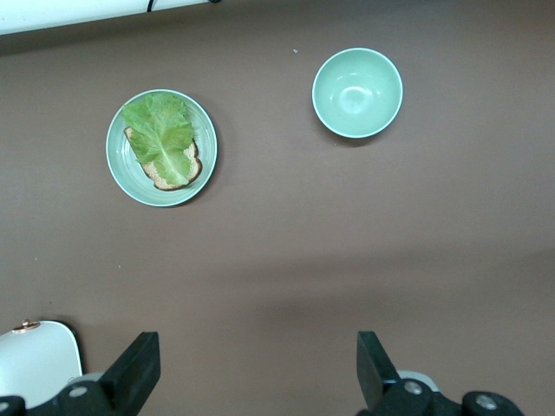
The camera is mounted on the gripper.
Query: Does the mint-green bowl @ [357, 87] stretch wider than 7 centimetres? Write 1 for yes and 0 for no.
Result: 1
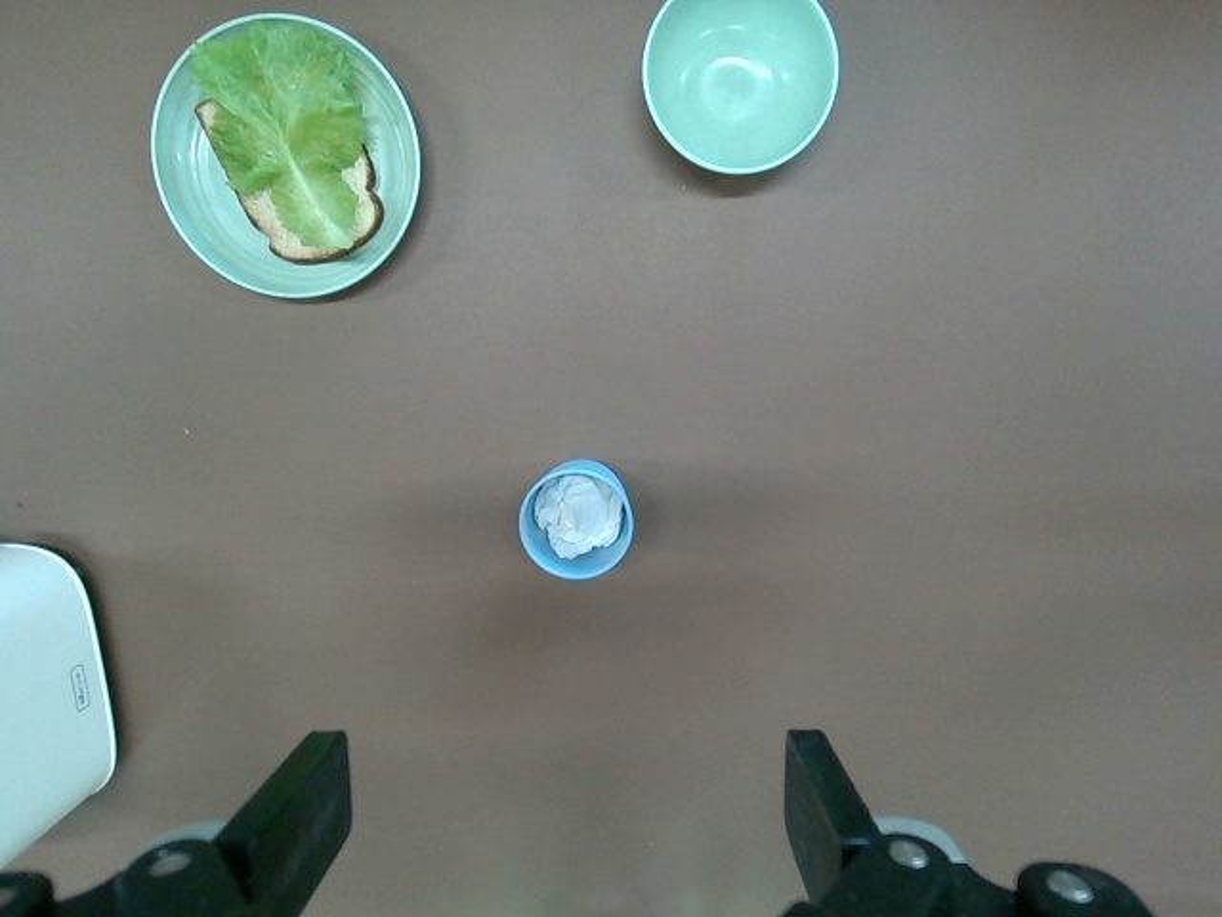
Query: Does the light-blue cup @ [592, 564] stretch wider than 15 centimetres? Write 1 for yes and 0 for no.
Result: 0
